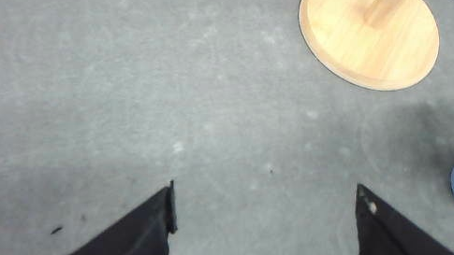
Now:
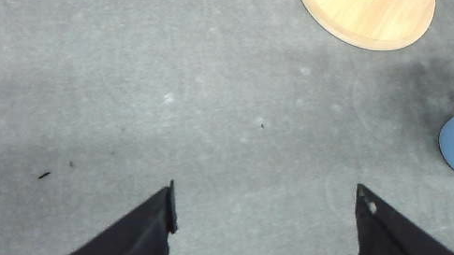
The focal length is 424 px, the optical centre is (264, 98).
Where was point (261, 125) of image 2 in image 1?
[270, 171]
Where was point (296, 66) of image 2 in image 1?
[303, 110]
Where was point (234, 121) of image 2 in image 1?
[243, 169]
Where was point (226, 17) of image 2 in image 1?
[233, 64]
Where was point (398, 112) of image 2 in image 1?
[407, 153]
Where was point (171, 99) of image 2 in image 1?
[181, 148]
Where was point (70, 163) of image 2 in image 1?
[81, 218]
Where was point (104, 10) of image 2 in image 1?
[114, 62]
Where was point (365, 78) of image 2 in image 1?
[373, 120]
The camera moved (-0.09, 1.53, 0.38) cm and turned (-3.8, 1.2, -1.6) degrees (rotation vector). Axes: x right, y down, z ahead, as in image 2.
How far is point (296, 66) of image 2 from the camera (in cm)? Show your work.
In image 1: (303, 110)
Lens distortion: small
Without the rotation = (303, 110) rotated by (3.8, -1.2, 1.6) degrees = (294, 83)
Shift in y = 83 − 66 = 17 px
Pixels from centre = 83 − 98 = -15 px
Depth = (focal length × move down − pixels from centre × move ahead) ÷ shift = (424 × 1.53 − (-15) × 0.38) ÷ 17 = (648.72 − (-5.7)) ÷ 17 = 654.42 ÷ 17 = 38.5 cm
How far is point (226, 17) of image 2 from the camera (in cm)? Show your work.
In image 1: (233, 64)
Lens distortion: small
Without the rotation = (233, 64) rotated by (3.8, -1.2, 1.6) degrees = (225, 34)
Shift in y = 34 − 17 = 17 px
Pixels from centre = 34 − 98 = -64 px
Depth = (focal length × move down − pixels from centre × move ahead) ÷ shift = (424 × 1.53 − (-64) × 0.38) ÷ 17 = (648.72 − (-24.32)) ÷ 17 = 673.04 ÷ 17 = 39.6 cm
